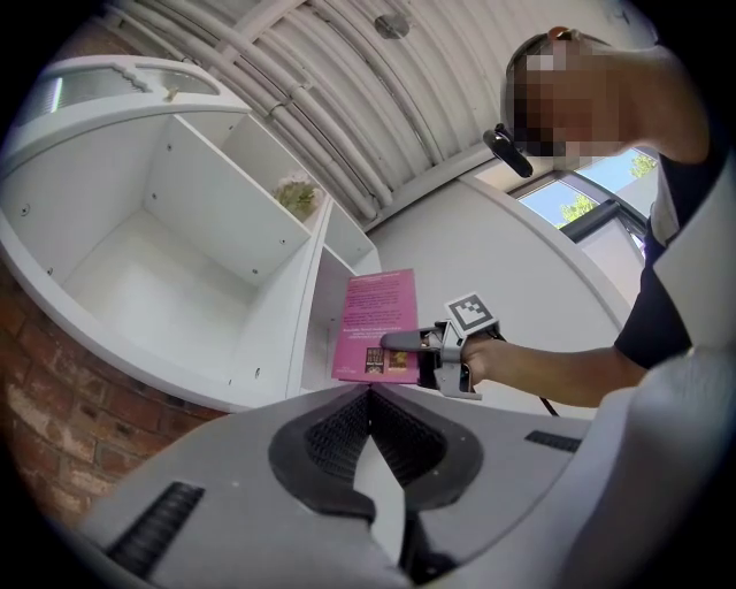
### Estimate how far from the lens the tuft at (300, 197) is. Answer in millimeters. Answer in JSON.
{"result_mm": 469}

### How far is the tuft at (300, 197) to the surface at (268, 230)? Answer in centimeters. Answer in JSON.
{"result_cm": 20.6}

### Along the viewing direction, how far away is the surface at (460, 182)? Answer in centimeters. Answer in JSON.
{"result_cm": 126.9}

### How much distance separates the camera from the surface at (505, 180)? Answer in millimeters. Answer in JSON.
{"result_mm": 1238}

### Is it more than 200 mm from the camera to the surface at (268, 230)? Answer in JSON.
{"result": true}

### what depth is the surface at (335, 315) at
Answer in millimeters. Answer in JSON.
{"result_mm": 578}

